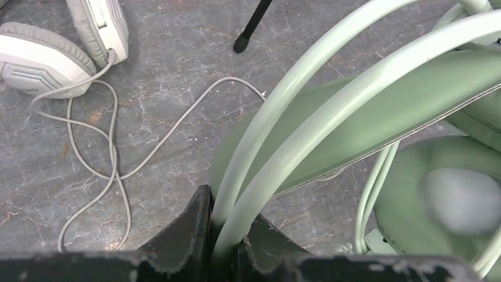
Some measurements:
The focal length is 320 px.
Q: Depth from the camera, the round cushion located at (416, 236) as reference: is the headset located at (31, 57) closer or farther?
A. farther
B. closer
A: A
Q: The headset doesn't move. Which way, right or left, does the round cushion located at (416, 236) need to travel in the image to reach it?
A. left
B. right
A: A
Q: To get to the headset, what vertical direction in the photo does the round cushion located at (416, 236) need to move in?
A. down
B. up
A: B
